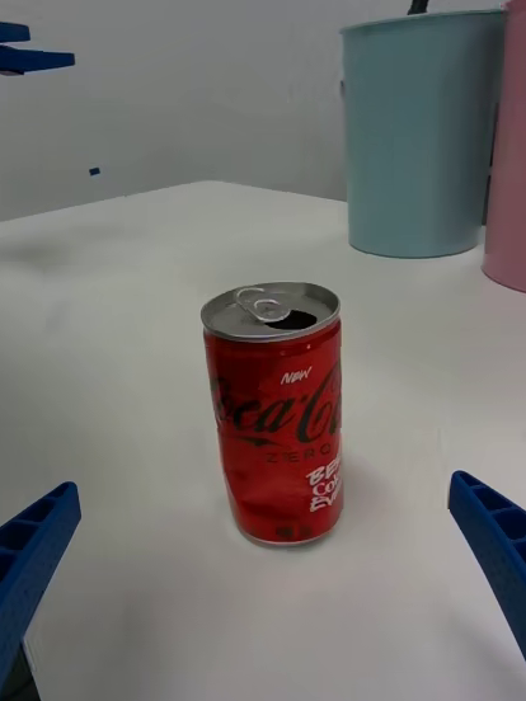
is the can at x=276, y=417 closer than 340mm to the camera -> yes
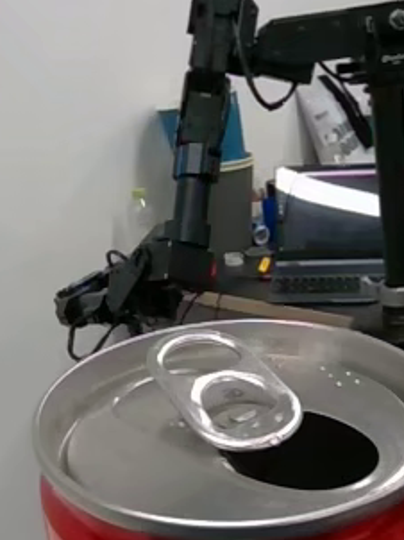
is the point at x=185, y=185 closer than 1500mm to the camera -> yes
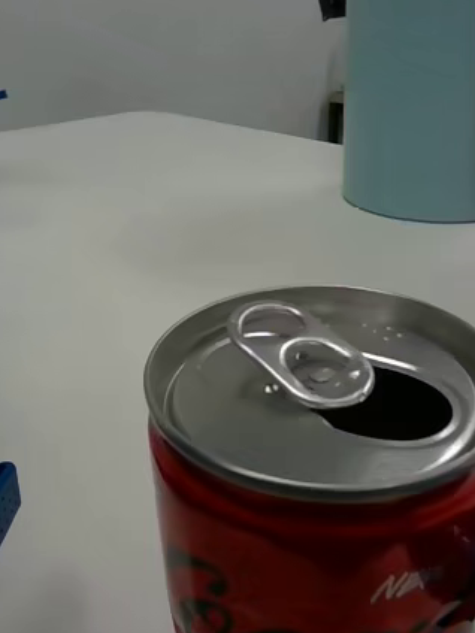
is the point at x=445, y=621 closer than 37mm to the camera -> no
